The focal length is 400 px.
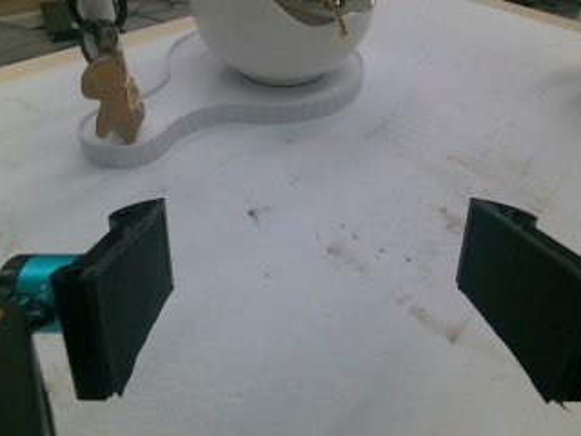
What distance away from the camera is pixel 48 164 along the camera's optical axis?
245 mm

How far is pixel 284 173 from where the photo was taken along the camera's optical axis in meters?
0.254

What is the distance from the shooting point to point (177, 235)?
21.1 cm

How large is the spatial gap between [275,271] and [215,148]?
0.362 ft

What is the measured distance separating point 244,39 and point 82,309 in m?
0.234

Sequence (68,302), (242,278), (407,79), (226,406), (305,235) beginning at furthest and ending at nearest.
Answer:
(407,79) > (305,235) > (242,278) > (226,406) > (68,302)

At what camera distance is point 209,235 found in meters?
0.213

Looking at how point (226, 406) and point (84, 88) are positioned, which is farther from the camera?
point (84, 88)

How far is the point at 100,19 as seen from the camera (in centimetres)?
19.9

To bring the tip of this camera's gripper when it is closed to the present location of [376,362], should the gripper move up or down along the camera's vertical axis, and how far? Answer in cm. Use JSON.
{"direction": "down", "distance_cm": 5.4}

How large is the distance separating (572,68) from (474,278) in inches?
16.70

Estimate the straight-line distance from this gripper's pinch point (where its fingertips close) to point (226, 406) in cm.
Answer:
8.3

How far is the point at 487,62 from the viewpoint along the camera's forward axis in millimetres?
403

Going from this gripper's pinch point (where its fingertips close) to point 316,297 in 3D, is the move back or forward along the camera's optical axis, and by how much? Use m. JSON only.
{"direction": "forward", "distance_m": 0.077}

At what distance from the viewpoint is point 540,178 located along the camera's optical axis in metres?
0.270

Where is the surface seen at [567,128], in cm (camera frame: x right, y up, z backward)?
(22.2, 7.2, -32.1)

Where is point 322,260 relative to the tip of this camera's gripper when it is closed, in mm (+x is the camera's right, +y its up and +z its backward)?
(10, -15, -93)

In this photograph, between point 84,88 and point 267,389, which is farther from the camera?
point 84,88

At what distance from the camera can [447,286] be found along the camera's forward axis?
20.0cm

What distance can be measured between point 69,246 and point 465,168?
0.250 m

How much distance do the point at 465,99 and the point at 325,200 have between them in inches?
7.51

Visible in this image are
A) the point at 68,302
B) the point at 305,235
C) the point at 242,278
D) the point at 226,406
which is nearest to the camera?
the point at 68,302

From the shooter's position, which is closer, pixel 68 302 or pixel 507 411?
pixel 68 302

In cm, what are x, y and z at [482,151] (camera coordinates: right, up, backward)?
(13.8, 4.8, -28.8)

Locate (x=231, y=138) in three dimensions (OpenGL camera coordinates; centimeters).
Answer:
(-4.2, 5.6, -27.7)

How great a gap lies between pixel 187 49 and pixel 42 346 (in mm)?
272

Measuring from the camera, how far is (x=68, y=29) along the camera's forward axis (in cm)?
182.3
